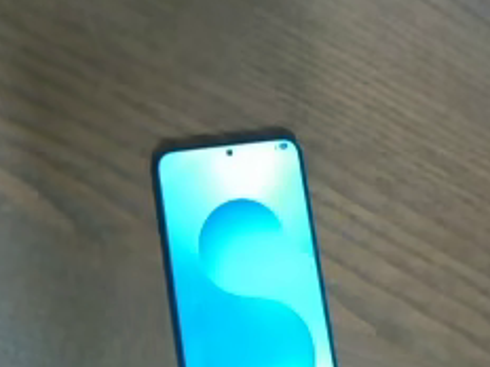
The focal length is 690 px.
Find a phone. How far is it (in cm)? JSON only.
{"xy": [233, 203], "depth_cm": 32.6}
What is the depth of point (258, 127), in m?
0.349
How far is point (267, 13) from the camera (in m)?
0.364
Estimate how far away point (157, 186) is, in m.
0.321
